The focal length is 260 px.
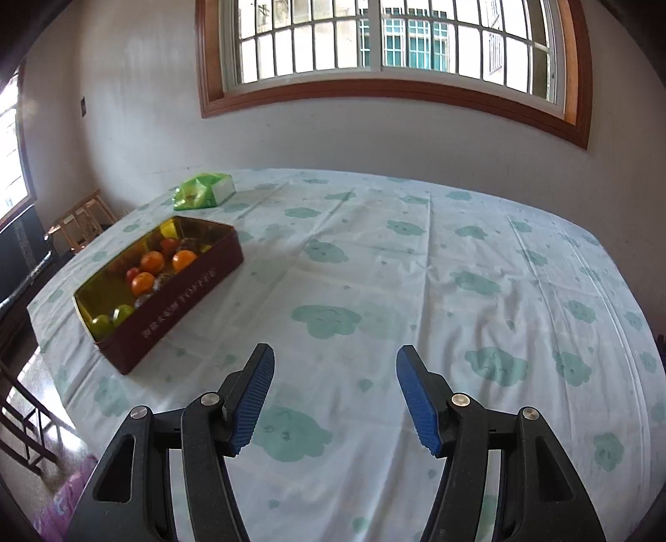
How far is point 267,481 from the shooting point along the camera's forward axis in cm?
13.9

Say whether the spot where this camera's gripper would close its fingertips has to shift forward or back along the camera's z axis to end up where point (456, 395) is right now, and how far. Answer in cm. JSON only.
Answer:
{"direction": "back", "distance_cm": 5.5}

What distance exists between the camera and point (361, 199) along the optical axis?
50.0cm

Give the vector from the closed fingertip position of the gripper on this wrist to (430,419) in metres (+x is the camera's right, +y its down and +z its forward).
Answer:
(0.030, 0.007, -0.060)

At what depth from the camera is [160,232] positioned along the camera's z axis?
1.192ft

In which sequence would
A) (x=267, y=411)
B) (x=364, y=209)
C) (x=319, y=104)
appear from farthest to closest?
(x=319, y=104)
(x=364, y=209)
(x=267, y=411)

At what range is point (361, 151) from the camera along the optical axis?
802 millimetres

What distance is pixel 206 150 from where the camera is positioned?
1015 millimetres

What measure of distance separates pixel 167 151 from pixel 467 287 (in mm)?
1569

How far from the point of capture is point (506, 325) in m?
0.238

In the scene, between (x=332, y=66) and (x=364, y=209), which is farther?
(x=332, y=66)

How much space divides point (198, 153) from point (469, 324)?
1339mm

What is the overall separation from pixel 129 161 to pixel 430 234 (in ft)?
6.629

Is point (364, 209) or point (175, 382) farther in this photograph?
point (364, 209)

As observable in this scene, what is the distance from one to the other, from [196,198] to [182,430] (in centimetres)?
56.9

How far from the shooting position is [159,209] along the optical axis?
0.561 meters

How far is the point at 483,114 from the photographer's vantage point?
568 mm

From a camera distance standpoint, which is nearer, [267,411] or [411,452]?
[411,452]

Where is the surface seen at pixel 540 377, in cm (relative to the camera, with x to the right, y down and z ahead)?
(20.8, 9.5, 18.1)

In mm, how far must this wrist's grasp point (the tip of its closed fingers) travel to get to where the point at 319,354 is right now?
104

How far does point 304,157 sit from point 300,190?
16.88 inches

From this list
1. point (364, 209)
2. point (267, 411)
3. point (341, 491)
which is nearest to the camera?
point (341, 491)

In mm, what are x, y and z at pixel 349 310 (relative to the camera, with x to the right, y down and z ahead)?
(17, 30, 270)

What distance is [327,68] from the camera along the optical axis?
0.810 meters

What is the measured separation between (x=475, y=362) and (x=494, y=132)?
2.500 ft

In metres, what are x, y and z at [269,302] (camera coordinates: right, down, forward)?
(-0.072, 0.023, 0.282)

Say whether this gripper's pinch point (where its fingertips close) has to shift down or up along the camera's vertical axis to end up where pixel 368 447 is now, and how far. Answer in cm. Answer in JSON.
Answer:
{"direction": "down", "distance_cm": 8.5}
